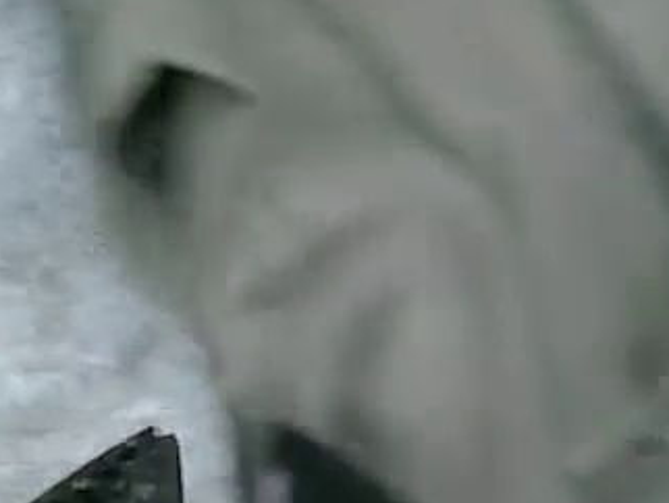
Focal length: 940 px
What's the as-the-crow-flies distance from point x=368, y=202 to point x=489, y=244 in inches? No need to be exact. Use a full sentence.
A string stretched from point x=368, y=202 to point x=489, y=244 would measure 1 inch.
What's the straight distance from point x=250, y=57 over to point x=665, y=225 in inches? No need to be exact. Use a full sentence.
The actual distance between point x=250, y=57 and point x=665, y=225 is close to 3 inches.
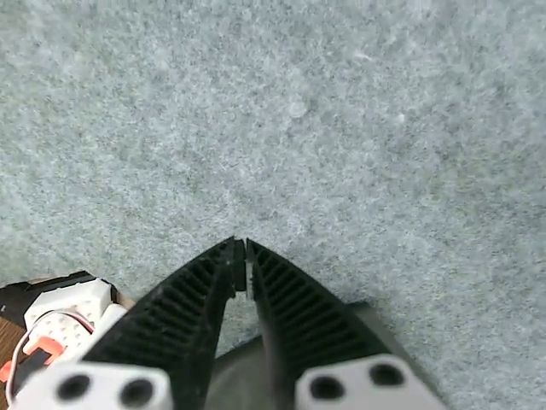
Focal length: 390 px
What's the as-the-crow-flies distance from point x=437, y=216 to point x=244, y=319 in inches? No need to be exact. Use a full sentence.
A string stretched from point x=437, y=216 to point x=244, y=319 would measure 5 inches.
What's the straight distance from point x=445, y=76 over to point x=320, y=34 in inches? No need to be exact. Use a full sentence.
The actual distance between point x=445, y=76 and point x=320, y=34 is close to 2 inches.
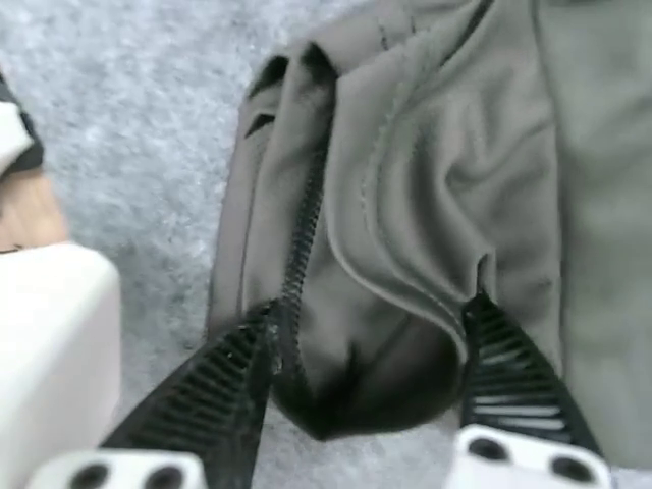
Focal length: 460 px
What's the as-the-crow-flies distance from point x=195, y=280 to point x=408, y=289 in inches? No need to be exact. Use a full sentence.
A string stretched from point x=195, y=280 to point x=408, y=289 would measure 2 inches.
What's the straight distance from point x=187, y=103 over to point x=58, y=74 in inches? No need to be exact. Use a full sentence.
The actual distance between point x=187, y=103 and point x=58, y=74 is close to 1 inch.
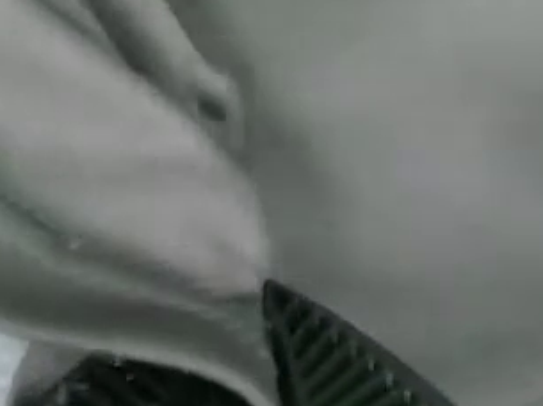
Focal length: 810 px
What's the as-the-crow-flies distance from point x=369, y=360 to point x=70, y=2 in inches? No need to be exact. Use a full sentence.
A string stretched from point x=369, y=360 to point x=70, y=2 would measure 3 inches.
